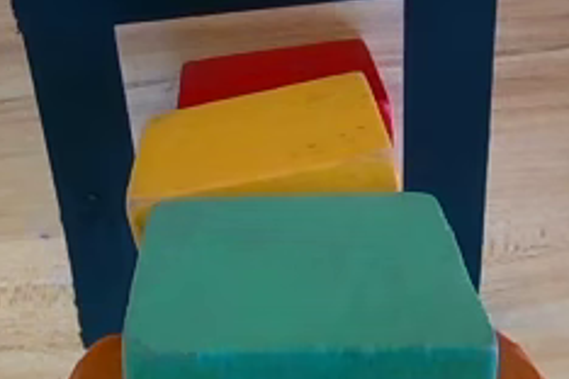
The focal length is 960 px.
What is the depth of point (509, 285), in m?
0.242
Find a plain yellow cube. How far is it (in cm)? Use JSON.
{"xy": [295, 139], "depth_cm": 15.0}
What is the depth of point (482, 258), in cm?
23.8
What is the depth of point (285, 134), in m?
0.152
